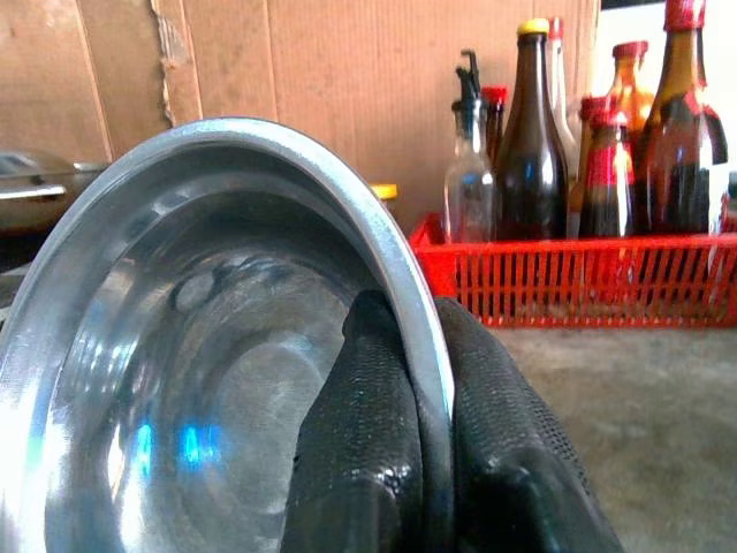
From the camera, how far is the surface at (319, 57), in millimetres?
About 596 millimetres from the camera.
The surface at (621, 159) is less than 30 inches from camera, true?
Yes
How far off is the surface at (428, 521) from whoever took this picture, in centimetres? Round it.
6 centimetres from the camera.
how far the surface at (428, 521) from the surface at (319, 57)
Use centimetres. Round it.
Roughly 62 centimetres in a straight line.
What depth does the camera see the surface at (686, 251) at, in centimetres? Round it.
Approximately 37 centimetres.
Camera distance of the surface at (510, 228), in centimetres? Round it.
It's 43 centimetres away.
